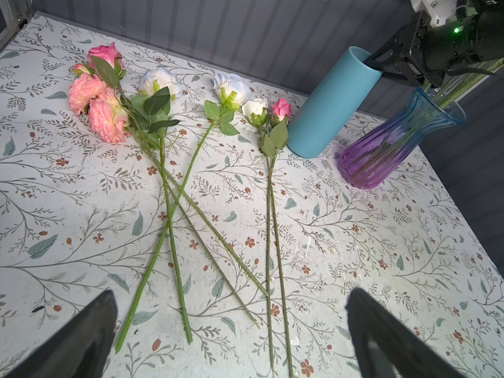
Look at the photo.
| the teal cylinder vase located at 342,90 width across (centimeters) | 8.6 |
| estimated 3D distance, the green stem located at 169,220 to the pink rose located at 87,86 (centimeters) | 24.0 |
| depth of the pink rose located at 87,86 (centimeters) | 37.5 |
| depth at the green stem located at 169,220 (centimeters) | 34.1 |
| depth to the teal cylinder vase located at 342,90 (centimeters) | 43.2 |
